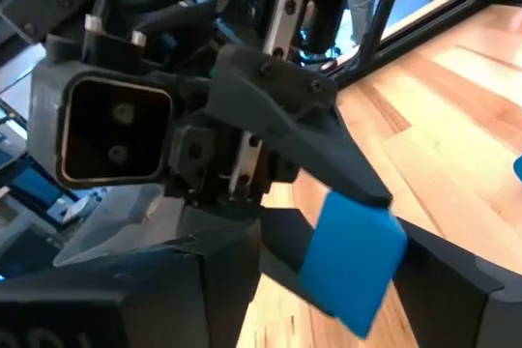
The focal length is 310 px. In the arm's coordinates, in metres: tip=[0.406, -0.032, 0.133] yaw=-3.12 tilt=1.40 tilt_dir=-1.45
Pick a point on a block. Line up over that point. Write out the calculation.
Block: pixel (351, 252)
Going straight down, the gripper lands at: (320, 232)
Offset right in the image ≈ 0.009 m
Offset up in the image ≈ -0.013 m
Image right, in the arm's axes = (cos(yaw), sin(yaw)) = (cos(-3.12), sin(-3.12)) = (-1.000, -0.022)
Image up, in the arm's axes = (-sin(yaw), cos(yaw)) = (0.022, -1.000)
Move = offset right * image right + offset up * image up = 0.009 * (-1.000, -0.022) + (-0.013) * (0.022, -1.000) = (-0.009, 0.013) m
New position = tip + move = (0.406, -0.032) + (-0.009, 0.013) = (0.397, -0.019) m
Distance to move = sqrt((-0.009)^2 + 0.013^2) = 0.016 m
Lined up already (within 0.02 m)? 0.016 < 0.02, so yes
